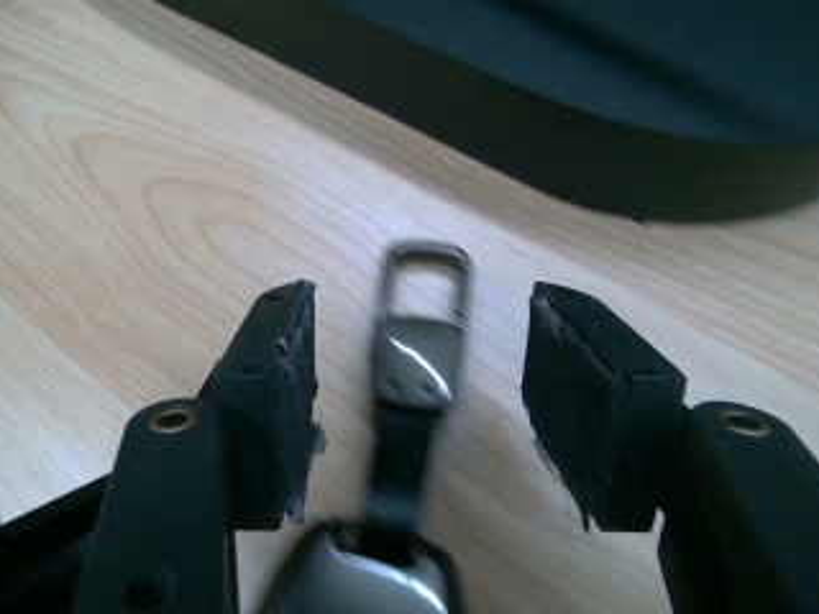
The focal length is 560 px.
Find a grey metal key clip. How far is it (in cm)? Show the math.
Location: (415, 341)
Edge pixels: (378, 321), (464, 329)
Size in pixels = sqrt((464 - 378)**2 + (329 - 321)**2) = 86 px
Physical size ~ 2.0 cm
Distance from the camera = focal length * physical size / size in pixels = 560 * 2.0 / 86 = 13.0 cm
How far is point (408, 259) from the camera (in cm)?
13.8
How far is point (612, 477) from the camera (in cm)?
7.1
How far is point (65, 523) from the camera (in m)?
0.065
